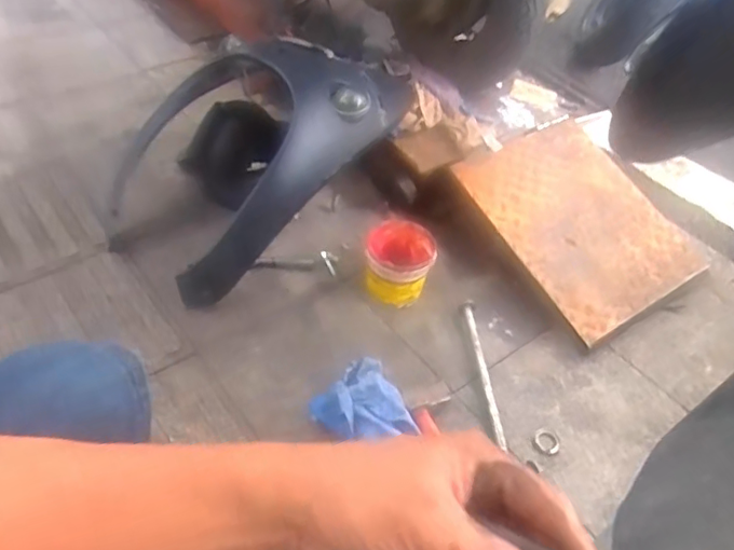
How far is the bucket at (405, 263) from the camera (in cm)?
110.8
